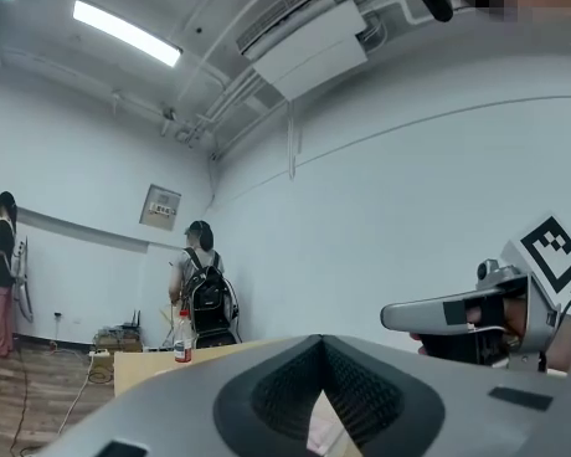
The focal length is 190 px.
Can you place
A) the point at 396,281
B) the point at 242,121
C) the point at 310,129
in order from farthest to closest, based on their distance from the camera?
the point at 242,121 → the point at 310,129 → the point at 396,281

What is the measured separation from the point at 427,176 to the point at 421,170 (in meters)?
0.058

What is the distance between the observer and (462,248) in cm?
65.6

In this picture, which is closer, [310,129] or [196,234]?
[196,234]

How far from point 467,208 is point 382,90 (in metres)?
1.218

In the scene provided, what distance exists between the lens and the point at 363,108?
134.6 cm

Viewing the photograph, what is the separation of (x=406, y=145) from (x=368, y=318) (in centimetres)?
110.7

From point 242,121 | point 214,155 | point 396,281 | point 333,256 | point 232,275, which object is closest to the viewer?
point 396,281

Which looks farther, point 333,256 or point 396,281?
point 333,256

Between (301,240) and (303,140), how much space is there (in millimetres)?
1003

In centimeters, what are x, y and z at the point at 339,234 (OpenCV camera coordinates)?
(35.3, 3.4, 119.8)

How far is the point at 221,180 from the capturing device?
295.6 centimetres

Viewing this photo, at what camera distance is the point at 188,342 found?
615mm

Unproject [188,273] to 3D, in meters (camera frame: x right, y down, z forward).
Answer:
(-0.754, 0.332, 1.384)

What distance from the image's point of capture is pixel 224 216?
8.241 feet

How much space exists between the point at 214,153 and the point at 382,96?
265.5cm

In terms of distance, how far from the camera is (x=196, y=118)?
2464 millimetres

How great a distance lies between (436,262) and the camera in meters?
0.735

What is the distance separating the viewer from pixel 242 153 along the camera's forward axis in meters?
2.670

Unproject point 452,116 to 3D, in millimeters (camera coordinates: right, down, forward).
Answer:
(999, -751, 805)

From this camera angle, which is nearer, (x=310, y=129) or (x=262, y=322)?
(x=262, y=322)

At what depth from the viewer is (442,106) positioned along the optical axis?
863 mm

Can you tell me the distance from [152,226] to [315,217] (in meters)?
2.295
